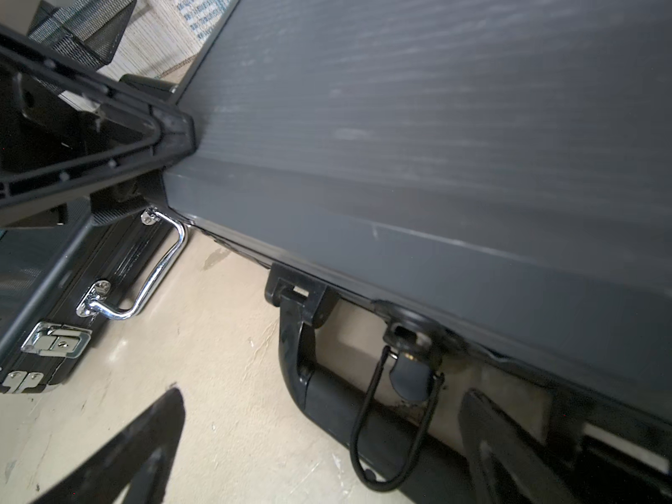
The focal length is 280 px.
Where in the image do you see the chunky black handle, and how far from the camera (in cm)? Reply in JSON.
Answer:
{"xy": [292, 345], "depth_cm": 14.7}

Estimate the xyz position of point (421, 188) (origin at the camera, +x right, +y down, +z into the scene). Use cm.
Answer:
(2.2, -1.5, 7.4)

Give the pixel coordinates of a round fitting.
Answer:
[410,327]

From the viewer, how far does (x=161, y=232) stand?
27.5cm

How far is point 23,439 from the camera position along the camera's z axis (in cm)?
26.6

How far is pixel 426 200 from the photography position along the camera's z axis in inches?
2.87

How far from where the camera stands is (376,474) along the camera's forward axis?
125 millimetres

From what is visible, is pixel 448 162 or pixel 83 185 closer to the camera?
pixel 448 162

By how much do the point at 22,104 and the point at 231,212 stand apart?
0.09m

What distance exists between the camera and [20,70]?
101 millimetres

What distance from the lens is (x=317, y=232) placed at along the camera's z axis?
8.6 cm

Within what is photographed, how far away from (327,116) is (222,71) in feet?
0.27

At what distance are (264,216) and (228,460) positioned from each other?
15.5 centimetres

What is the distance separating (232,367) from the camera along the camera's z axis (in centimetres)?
19.5

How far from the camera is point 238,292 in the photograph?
22.1 centimetres

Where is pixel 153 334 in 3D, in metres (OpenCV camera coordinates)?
(-0.162, 0.067, 0.243)

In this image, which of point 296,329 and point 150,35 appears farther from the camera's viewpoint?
point 150,35

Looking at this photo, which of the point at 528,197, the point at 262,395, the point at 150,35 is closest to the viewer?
the point at 528,197

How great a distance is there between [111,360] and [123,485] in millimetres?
251
